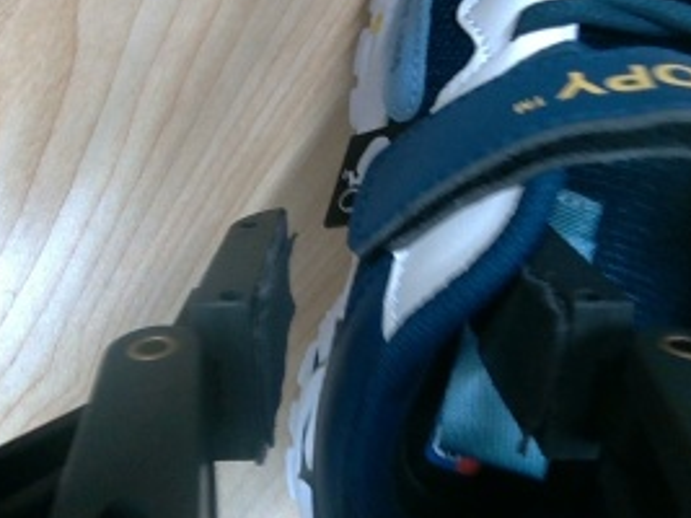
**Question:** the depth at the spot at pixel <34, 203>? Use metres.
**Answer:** 0.164

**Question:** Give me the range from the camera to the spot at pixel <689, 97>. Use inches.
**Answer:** 2.8

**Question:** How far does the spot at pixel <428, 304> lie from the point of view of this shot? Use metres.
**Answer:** 0.084

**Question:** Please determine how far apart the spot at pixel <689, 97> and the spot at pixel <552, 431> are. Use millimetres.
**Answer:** 49

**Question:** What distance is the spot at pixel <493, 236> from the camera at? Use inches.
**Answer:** 3.3

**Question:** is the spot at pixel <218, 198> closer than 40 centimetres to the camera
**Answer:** Yep

